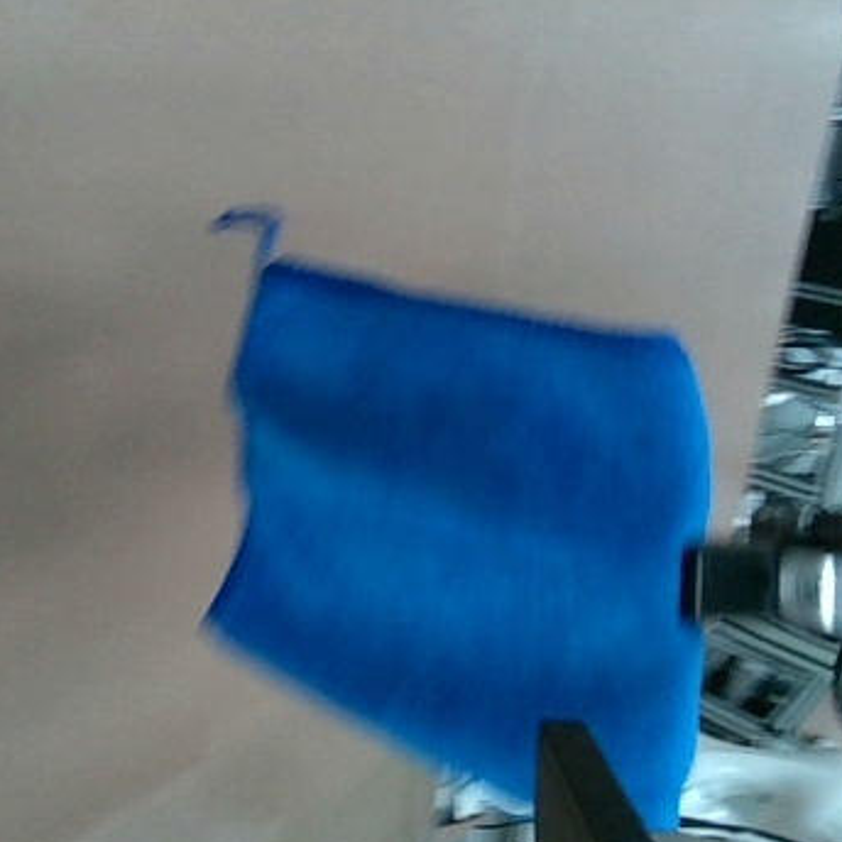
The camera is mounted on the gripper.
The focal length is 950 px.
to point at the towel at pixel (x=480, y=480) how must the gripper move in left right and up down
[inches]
2.4 inches right and 1.2 inches up.
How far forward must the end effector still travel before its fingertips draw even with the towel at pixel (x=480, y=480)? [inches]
5.5 inches ahead.
